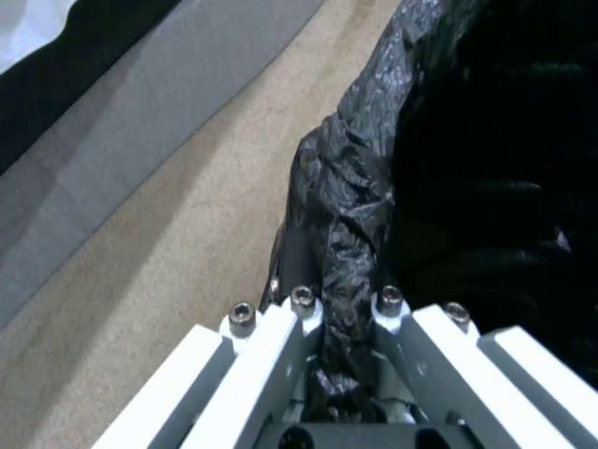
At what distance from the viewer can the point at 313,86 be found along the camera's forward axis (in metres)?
0.67

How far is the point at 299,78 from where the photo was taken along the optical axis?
0.68m

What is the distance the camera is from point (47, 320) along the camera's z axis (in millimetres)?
443

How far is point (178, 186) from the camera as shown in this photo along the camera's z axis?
55.0 cm

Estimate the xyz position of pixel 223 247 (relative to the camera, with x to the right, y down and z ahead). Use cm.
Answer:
(-12.3, 2.9, 49.6)

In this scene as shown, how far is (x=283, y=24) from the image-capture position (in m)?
0.69

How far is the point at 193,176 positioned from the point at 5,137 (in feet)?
0.91

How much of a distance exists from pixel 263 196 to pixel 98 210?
0.27 m

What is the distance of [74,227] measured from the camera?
469 millimetres

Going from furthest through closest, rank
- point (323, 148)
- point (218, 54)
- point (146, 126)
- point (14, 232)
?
point (218, 54) → point (146, 126) → point (14, 232) → point (323, 148)

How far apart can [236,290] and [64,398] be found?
0.24 metres

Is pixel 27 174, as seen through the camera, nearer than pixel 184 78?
Yes

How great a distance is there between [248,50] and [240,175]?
0.21 meters

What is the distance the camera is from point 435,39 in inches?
4.99

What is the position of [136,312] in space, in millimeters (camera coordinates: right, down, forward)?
(-242, 99, 448)

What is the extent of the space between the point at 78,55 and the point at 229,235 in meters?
0.27

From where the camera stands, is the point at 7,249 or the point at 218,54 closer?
the point at 7,249

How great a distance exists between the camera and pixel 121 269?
1.569 ft

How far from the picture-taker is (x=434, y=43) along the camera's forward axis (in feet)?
0.42

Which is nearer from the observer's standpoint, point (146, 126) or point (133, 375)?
point (133, 375)

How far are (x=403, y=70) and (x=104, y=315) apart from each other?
1.594ft

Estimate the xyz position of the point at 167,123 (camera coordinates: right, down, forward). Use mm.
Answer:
(-236, -135, 542)

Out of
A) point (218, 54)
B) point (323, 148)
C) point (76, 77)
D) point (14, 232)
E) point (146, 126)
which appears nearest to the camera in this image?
point (323, 148)
